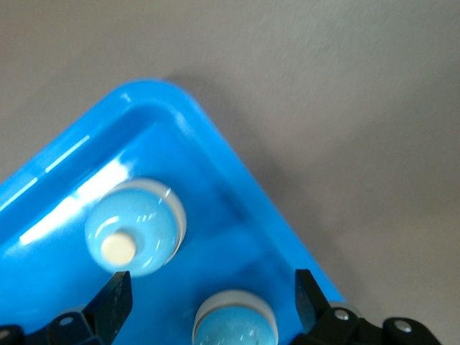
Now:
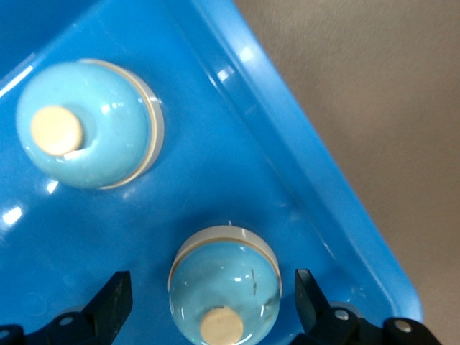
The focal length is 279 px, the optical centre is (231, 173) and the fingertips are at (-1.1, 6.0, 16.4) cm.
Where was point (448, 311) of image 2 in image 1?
out of view
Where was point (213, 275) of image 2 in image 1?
[226, 334]
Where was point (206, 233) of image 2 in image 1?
[220, 297]
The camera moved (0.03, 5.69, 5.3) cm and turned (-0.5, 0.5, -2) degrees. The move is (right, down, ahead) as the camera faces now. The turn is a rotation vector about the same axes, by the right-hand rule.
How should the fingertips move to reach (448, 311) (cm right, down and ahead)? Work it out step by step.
Same point in image 1: out of view, so can't triangulate
Depth ≈ 17.2 cm
Right of the camera ≈ 13.5 cm
Down from the camera ≈ 8.6 cm
From the fingertips = (right, down, depth) - fingertips = (13.5, 8.6, 17.2) - (-1.1, 6.0, 16.4) = (14.6, 2.6, 0.8) cm
If I closed now, would that point be between the fingertips? no
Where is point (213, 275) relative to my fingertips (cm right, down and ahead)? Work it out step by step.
Same point in image 1: (226, 334)
Lens distortion: small
With the camera's turn undone = (226, 334) rotated by (0.5, -0.5, 2) degrees = (218, 331)
Parallax in y = 331 - 275 = 56 px
Pixels from centre = 331 - 173 = 158 px
Depth = (focal length · move down - pixels from centre · move ahead) / parallax = (279 · 5.69 - 158 · 5.3) / 56 = (1587.51 - 837.4) / 56 = 750.11 / 56 = 13.4 cm
Right of the camera = (x - centre x) · depth / focal length = (213 - 231) · 13.4 / 279 = -0.9 cm
Down from the camera = (y - centre y) · depth / focal length = (275 - 173) · 13.4 / 279 = 4.9 cm
From the fingertips = (right, down, depth) - fingertips = (-0.9, 4.9, 13.4) - (-1.1, 6.0, 16.4) = (0.2, -1.1, -3.0) cm
If I closed now, would that point be between the fingertips? maybe
